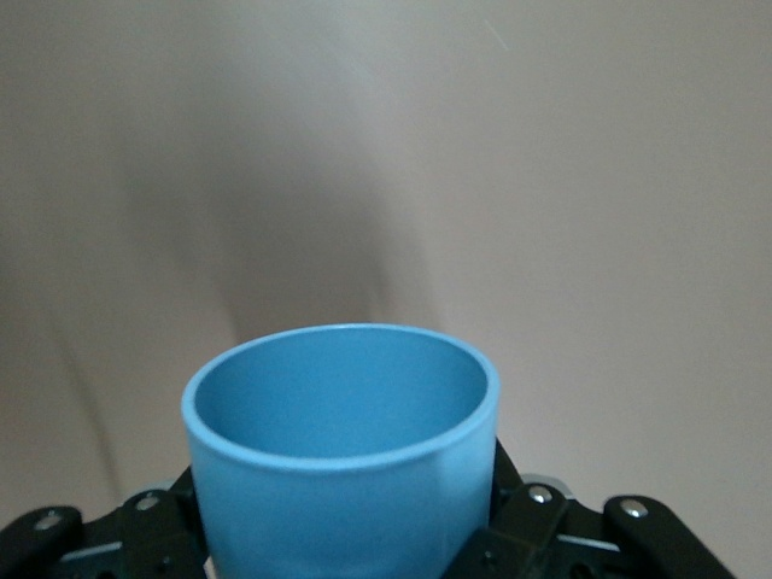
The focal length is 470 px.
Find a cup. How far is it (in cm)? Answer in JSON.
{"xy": [341, 440], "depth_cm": 14.9}
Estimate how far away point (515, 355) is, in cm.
24.1
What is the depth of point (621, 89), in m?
0.251
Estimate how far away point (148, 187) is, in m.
0.238
